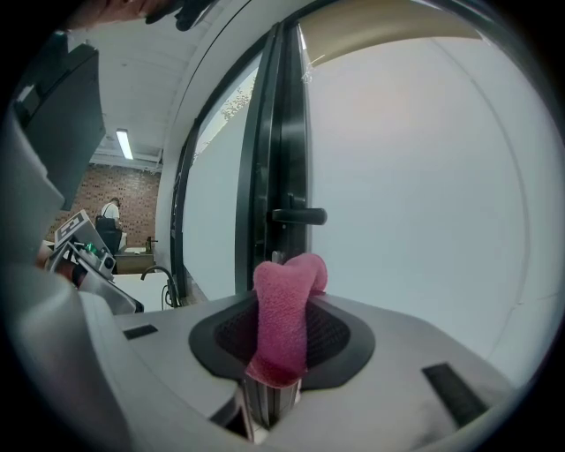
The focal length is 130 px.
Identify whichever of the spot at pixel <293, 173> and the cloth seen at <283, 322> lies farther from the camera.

the spot at pixel <293, 173>

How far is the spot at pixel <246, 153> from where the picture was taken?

30.7 centimeters

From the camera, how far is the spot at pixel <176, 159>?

175.6 centimeters

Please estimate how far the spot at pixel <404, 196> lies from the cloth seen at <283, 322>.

20.4 centimeters

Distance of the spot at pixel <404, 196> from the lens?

14.2 centimeters

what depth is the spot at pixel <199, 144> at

124.9 centimeters

